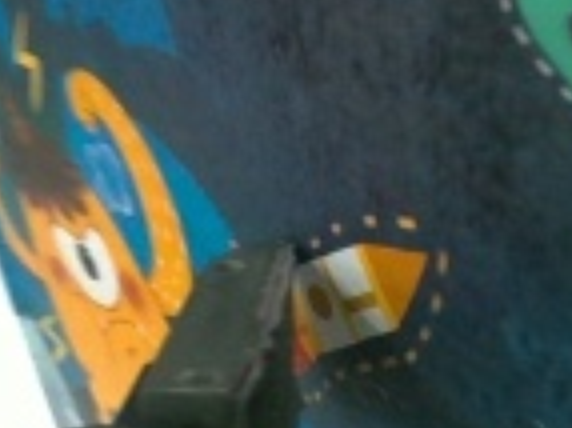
Relative to the camera, the surface at [210, 386] sits at a depth of 7.2 cm.
The photo places the surface at [66, 146] at a depth of 18.2 cm.
The surface at [66, 146] and the surface at [390, 318] sit about 10.7 cm from each other.
Judging by eye, the surface at [206, 2] is 11.7 cm from the camera.
The direct distance between the surface at [210, 386] and the surface at [390, 338] works out to 2.6 cm.
The camera is separated from the surface at [510, 90] by 7.8 cm.
From where the picture was taken, the surface at [326, 2] is about 9.6 cm away.
The depth of the surface at [390, 318] is 9.4 cm.
